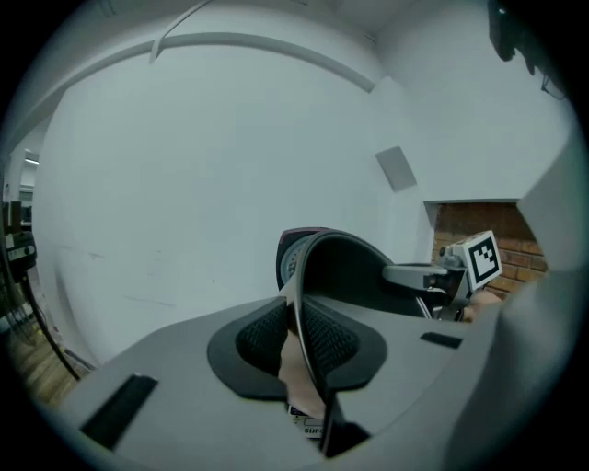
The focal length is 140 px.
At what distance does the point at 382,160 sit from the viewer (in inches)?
23.24

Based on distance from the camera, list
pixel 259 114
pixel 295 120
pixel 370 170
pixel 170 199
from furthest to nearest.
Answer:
pixel 370 170
pixel 295 120
pixel 259 114
pixel 170 199

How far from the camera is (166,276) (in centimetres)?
37.0

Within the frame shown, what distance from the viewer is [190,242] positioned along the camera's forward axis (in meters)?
0.394

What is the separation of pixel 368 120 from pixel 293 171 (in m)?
0.575

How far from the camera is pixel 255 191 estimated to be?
0.448 meters

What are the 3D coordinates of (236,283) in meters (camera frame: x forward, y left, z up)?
(0.452, 0.196, -0.182)

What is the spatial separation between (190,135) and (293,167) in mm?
383

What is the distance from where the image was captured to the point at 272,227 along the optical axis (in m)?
0.476

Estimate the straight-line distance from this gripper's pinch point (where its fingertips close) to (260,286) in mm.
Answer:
416

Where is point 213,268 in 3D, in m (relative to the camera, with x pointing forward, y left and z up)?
(0.423, 0.269, -0.122)

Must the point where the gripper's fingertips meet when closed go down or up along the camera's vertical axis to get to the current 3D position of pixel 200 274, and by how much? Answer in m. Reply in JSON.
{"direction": "down", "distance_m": 0.092}

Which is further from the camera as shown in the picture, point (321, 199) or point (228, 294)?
point (321, 199)

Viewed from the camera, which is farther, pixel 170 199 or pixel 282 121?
pixel 282 121

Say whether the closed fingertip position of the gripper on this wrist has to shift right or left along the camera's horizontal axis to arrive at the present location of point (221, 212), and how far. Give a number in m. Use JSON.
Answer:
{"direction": "left", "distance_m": 0.240}

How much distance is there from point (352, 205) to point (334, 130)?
0.349 m

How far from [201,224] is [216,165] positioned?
20.3 cm

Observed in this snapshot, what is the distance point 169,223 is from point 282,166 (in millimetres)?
433

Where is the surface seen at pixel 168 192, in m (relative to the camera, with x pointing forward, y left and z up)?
(0.355, 0.404, 0.128)

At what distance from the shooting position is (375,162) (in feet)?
1.999

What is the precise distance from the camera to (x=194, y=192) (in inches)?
15.13

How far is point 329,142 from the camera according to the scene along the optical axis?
518 mm

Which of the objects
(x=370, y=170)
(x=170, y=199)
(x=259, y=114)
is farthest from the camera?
(x=370, y=170)

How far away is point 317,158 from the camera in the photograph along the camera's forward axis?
0.507 meters

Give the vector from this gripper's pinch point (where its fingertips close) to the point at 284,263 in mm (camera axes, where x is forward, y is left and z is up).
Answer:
(296, 32, -41)

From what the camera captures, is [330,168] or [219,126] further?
[330,168]

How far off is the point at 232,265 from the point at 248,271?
6.1cm
